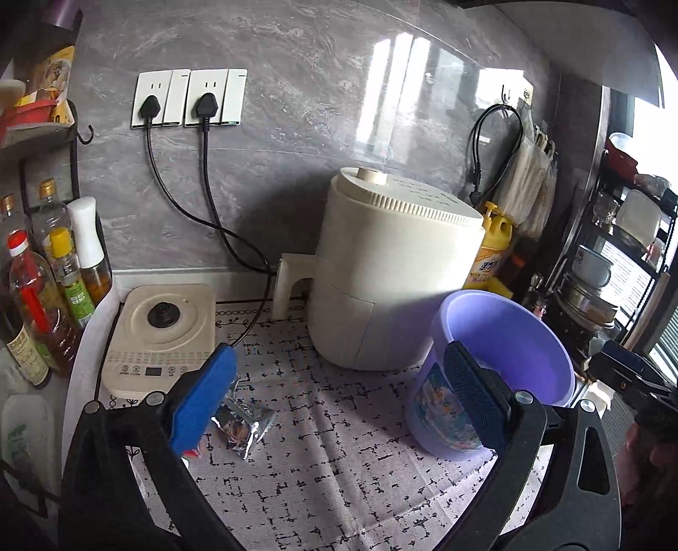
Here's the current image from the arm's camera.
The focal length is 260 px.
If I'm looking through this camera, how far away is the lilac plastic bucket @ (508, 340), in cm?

30.8 cm

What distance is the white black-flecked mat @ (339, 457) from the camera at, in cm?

24.9 cm

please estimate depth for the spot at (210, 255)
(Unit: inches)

16.7 in

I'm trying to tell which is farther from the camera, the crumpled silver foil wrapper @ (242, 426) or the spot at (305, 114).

The spot at (305, 114)

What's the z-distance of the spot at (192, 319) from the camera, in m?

0.352 m

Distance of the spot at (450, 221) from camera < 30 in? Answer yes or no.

Yes

